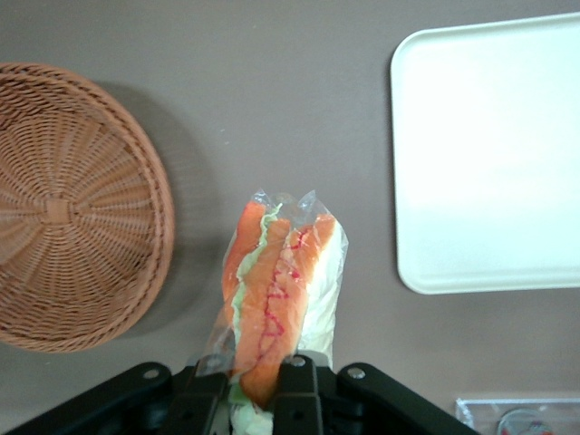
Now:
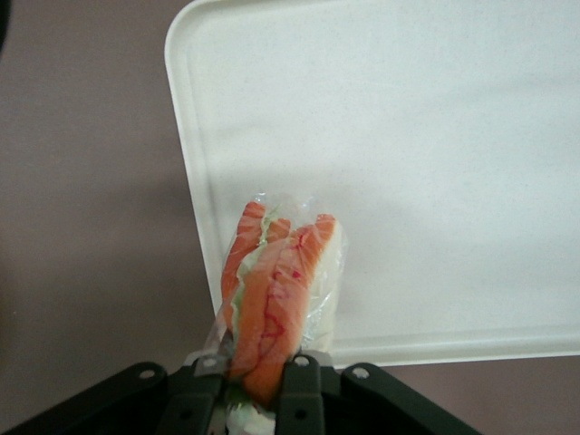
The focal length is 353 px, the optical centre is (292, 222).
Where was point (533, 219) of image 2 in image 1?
out of view
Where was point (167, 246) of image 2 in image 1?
[362, 196]
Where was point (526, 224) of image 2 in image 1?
out of view
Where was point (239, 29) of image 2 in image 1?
[438, 48]
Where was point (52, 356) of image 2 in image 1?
hidden
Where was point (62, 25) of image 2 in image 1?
[317, 41]
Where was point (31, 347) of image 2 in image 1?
hidden
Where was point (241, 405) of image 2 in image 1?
moved
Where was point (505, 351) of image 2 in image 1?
out of view
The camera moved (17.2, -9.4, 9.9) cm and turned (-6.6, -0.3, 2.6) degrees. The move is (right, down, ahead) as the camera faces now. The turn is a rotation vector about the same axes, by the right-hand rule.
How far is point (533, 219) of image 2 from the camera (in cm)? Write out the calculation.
Same point in image 1: out of view, so can't triangulate
Estimated depth ~ 24.4 cm
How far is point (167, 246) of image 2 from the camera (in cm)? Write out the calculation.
Same point in image 1: (362, 196)
Lens distortion: small
Without the rotation = (362, 196) rotated by (6.6, 0.3, -2.6) degrees = (363, 151)
Parallax in x = 363 - 167 = 196 px
Pixels from centre = 363 - 292 = 71 px
Depth = (focal length * move right - pixels from centre * move ahead) / parallax = (353 * 17.2 - 71 * 9.9) / 196 = (6071.6 - 702.9) / 196 = 5368.7 / 196 = 27.4 cm
